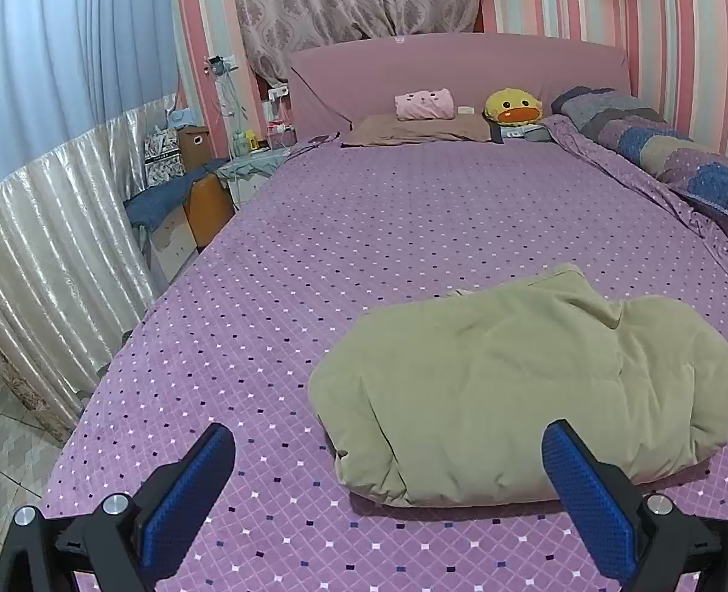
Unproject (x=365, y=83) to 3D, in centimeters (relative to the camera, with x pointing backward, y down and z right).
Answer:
(-170.6, -108.8, -0.8)

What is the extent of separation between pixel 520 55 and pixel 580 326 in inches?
71.21

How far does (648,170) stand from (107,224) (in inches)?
79.70

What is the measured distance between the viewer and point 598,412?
257 millimetres

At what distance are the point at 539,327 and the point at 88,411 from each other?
2.218ft

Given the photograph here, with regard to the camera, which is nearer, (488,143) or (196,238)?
(488,143)

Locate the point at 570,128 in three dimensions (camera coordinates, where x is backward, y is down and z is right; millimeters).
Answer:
(-1325, -739, 867)

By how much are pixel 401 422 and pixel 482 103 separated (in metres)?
1.80

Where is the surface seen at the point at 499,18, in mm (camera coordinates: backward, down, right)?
(-1466, -1464, 668)

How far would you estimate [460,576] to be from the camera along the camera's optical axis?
0.26 m

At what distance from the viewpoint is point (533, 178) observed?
1030 mm

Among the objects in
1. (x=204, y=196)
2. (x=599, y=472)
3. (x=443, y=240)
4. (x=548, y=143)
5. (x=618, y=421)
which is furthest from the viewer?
(x=204, y=196)

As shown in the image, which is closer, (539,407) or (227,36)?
(539,407)

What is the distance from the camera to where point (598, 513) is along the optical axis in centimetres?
6.6

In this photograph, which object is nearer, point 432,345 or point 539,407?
point 539,407

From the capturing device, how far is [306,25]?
1.61m

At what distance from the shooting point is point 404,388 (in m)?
0.31

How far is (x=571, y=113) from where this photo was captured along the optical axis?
53.49 inches

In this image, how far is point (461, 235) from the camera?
0.77 metres

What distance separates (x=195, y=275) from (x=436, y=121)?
52.18 inches

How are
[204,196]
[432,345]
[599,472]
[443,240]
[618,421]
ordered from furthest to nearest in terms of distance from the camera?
[204,196], [443,240], [432,345], [618,421], [599,472]

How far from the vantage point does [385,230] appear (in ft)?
2.74

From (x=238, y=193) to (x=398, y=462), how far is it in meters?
1.93
